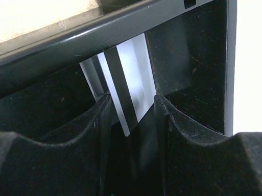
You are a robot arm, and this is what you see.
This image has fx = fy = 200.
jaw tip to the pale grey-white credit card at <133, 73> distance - 2.5 cm.
